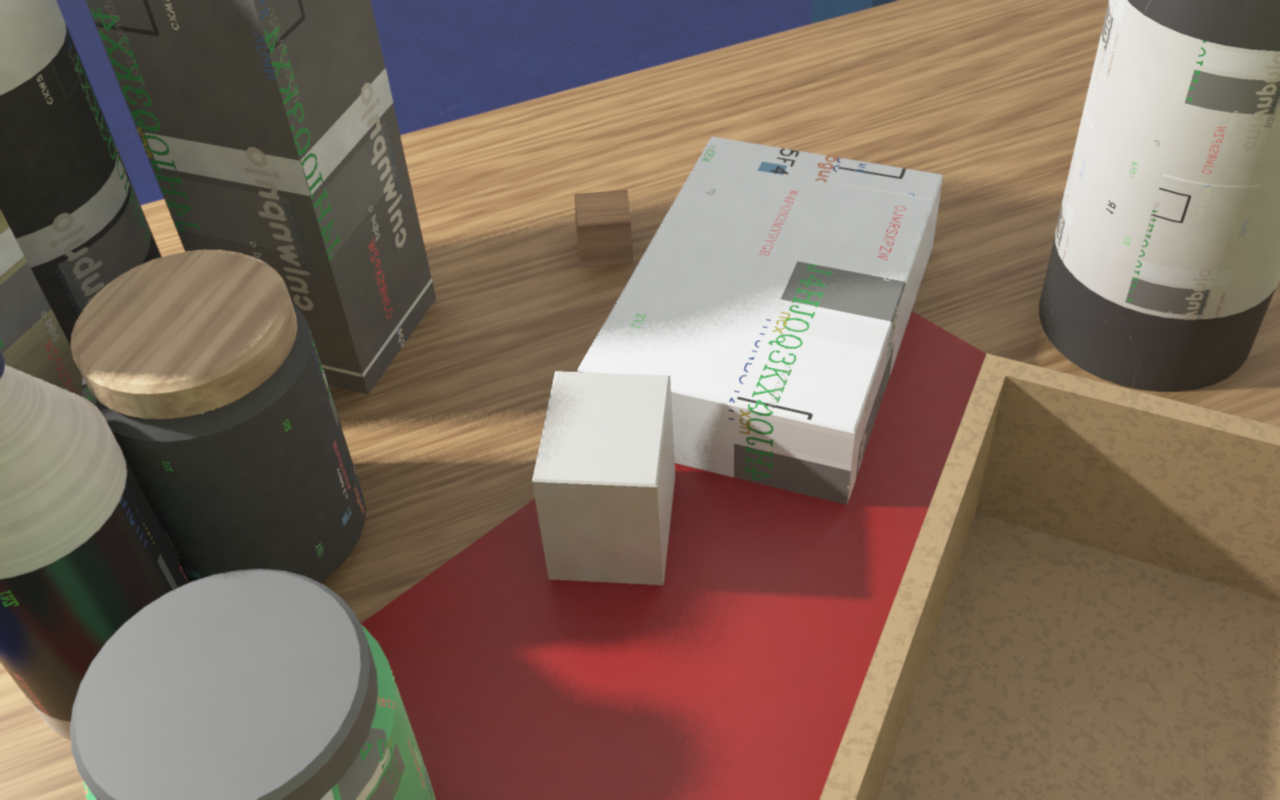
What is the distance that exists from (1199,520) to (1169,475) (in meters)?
0.022

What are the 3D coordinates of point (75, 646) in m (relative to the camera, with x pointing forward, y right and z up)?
(0.384, -0.173, -0.076)

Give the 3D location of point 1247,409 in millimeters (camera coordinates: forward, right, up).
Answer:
(503, 244, -4)

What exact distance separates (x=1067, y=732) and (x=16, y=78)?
16.20 inches

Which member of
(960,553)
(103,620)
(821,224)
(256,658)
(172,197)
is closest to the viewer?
(256,658)

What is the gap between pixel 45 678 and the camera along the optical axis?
1.290 ft

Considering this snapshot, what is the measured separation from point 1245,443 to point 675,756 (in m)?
0.207

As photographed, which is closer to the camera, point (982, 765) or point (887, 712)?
point (887, 712)

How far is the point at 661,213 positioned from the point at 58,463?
33.1 centimetres

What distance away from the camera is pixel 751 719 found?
0.417 metres

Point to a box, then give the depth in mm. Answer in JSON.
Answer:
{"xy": [776, 310], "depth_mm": 496}

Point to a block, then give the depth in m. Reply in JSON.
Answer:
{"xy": [606, 477], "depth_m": 0.420}

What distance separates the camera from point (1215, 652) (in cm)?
42.2

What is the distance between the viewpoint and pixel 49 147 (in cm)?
44.6

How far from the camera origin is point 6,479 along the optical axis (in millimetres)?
344

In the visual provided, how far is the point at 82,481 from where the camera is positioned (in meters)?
0.358

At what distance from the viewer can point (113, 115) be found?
6.083ft

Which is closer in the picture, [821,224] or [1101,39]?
[1101,39]

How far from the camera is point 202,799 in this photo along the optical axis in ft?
0.991
